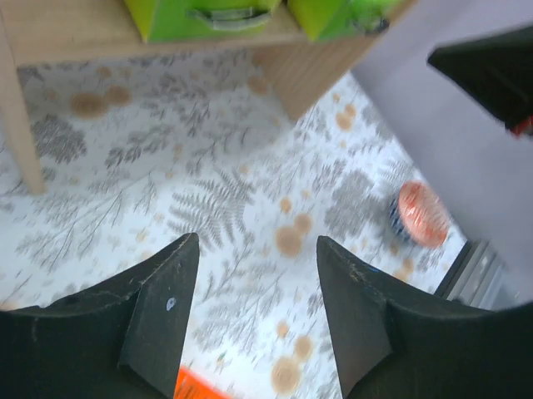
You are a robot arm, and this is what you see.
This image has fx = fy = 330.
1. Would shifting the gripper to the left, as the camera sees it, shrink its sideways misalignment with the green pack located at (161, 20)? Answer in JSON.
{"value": "yes"}
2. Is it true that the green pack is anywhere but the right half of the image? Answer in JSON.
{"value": "yes"}
